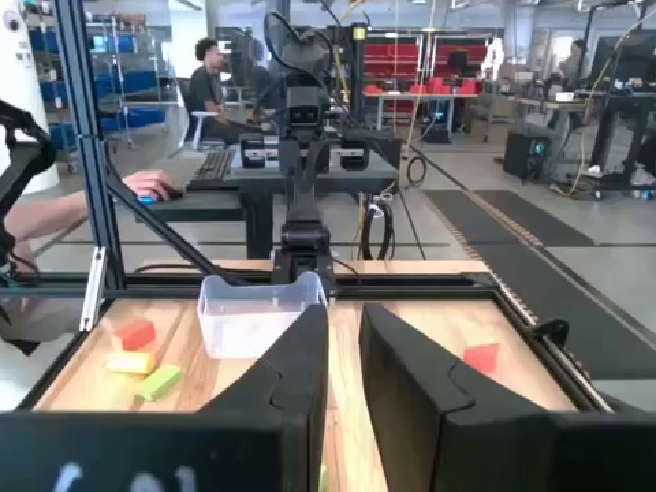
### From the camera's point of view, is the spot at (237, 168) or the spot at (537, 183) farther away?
The spot at (537, 183).

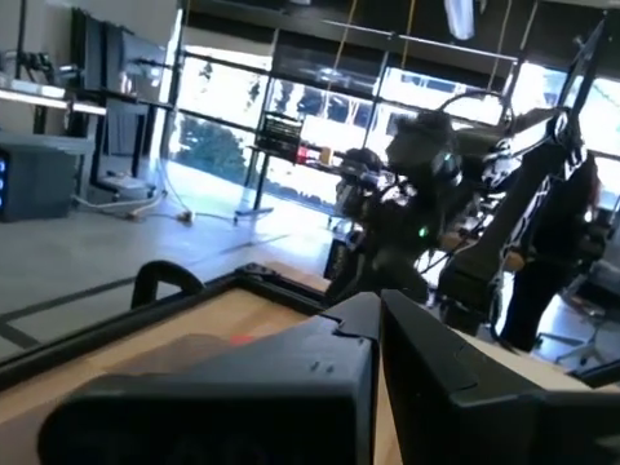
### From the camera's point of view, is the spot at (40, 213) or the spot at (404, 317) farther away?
The spot at (40, 213).

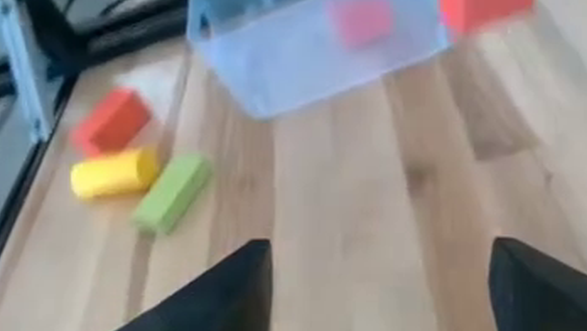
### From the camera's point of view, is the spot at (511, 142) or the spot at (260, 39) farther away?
The spot at (260, 39).

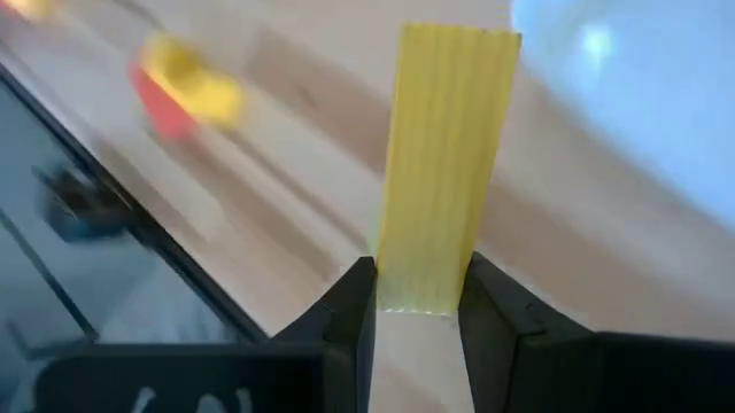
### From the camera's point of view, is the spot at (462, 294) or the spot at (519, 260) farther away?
The spot at (519, 260).

